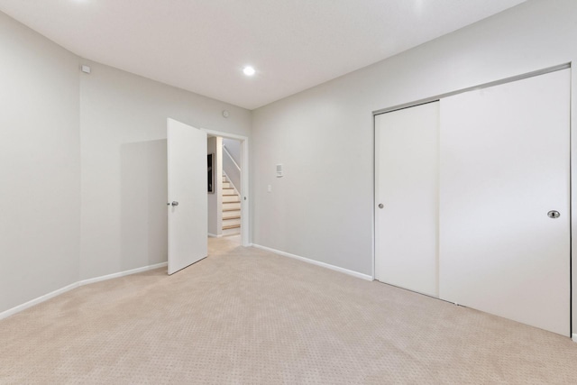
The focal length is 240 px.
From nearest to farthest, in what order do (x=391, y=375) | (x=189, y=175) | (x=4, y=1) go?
(x=391, y=375) → (x=4, y=1) → (x=189, y=175)

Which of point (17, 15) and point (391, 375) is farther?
point (17, 15)

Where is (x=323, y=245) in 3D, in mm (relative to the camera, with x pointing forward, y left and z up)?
(3395, -487, -746)

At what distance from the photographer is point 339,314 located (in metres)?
2.12

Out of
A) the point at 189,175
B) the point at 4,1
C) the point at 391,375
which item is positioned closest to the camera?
the point at 391,375

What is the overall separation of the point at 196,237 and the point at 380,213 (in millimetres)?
2600

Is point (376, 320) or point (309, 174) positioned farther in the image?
point (309, 174)

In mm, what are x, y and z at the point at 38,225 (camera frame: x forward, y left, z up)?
(2291, 2368, -316)

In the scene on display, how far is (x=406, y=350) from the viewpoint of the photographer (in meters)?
1.64

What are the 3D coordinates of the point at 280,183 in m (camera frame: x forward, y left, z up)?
(4.04, 0.13, 0.15)

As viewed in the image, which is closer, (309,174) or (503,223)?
(503,223)

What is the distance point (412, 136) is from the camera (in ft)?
8.54

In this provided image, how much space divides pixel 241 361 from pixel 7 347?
1614mm

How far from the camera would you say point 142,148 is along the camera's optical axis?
10.4ft

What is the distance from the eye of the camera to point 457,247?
2.29 m

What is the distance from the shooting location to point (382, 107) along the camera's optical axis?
2764 mm

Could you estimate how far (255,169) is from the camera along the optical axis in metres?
4.50

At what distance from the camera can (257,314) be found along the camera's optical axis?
2.11 meters

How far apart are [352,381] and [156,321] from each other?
1.56m

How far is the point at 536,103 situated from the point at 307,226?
8.79 feet

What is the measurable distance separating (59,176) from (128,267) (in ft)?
4.30

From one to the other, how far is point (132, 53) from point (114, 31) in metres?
0.37

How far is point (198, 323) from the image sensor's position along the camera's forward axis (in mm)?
1960
